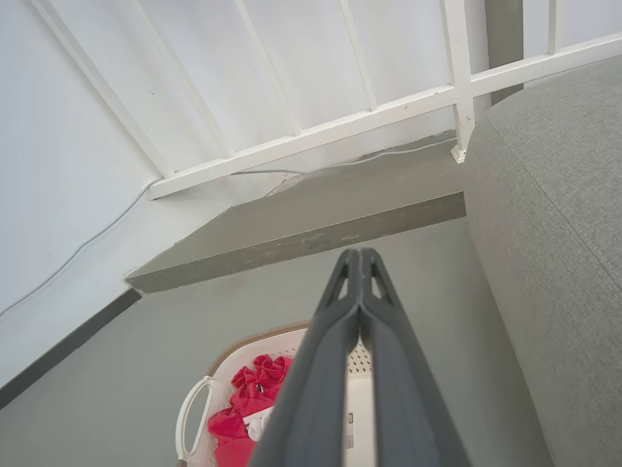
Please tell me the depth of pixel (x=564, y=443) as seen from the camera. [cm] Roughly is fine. ~22 cm
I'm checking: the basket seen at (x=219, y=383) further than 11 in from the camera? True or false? true
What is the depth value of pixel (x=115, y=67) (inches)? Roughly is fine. ~31 in
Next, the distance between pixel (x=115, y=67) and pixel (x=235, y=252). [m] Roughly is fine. ~0.53 m
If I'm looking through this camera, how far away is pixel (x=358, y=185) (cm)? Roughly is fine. ~87 cm
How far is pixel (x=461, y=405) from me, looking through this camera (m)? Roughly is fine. ~0.43 m
